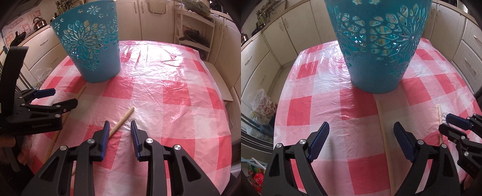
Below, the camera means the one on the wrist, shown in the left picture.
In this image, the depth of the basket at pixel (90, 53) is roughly 13.5 cm.
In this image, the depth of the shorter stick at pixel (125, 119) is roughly 13.7 cm.
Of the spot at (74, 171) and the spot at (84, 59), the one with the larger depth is the spot at (84, 59).
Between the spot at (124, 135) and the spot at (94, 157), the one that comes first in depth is the spot at (94, 157).
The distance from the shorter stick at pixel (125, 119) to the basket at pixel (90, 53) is 12.2 cm.
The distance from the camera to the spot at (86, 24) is 9.2 cm.
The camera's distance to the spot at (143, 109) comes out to 14.3 cm.
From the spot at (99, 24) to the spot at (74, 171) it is 21.9 cm.
